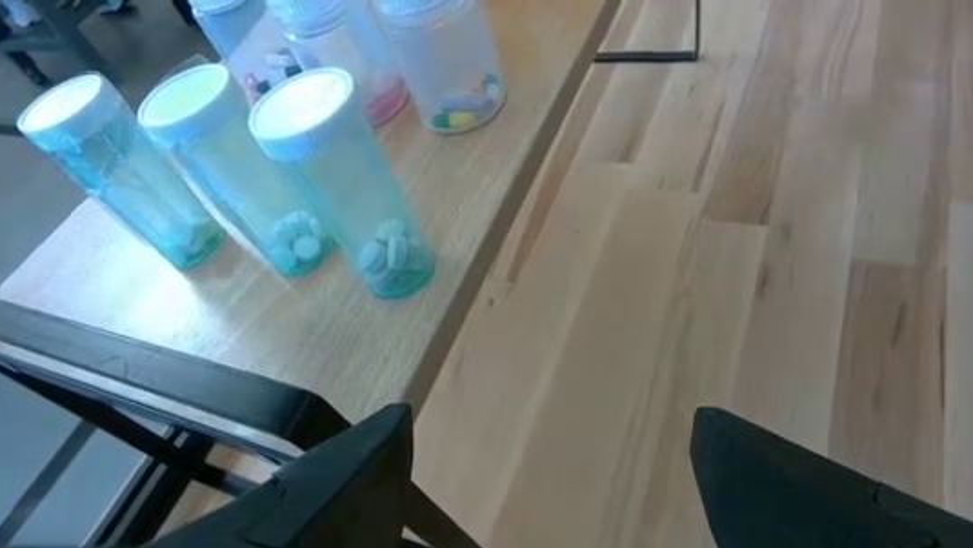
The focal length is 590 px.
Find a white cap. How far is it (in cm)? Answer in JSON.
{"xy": [299, 111], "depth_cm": 13.1}
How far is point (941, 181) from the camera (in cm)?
32.7
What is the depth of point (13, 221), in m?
2.23
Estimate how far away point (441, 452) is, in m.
0.31
